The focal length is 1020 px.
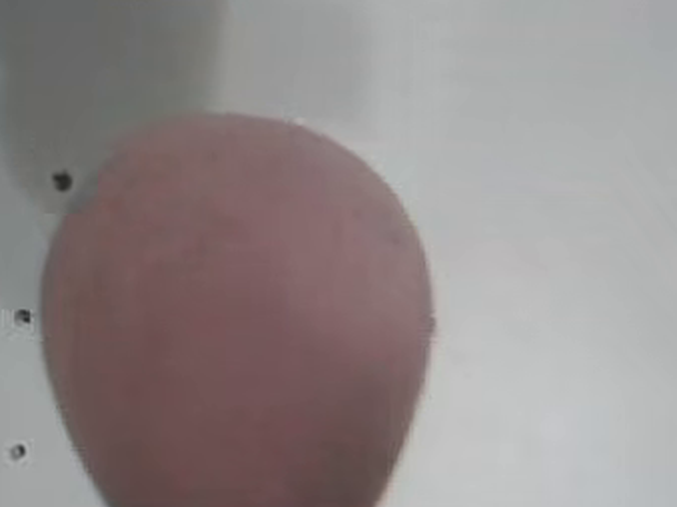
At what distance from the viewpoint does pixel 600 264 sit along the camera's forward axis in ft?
0.752

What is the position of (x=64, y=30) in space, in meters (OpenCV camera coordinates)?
(-0.056, -0.046, 0.204)

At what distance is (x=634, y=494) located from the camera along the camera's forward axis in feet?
0.784

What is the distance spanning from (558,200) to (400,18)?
0.170 feet

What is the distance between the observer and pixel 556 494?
237mm

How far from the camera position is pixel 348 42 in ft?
0.699

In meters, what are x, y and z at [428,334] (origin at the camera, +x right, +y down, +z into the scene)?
(0.019, 0.017, 0.226)

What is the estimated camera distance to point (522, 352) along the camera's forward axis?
230 mm

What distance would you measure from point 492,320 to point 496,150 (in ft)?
0.121

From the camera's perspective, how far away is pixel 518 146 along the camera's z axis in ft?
0.729

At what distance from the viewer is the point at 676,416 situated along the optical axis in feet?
0.779

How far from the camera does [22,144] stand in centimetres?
20.7

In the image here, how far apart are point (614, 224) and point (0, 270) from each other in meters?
0.131

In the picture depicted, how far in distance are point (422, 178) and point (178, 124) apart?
53 millimetres

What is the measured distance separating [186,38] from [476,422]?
10.4 centimetres

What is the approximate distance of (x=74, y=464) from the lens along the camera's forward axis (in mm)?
220

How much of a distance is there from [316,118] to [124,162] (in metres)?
0.041

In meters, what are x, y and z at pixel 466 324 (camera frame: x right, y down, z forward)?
(0.027, 0.015, 0.227)
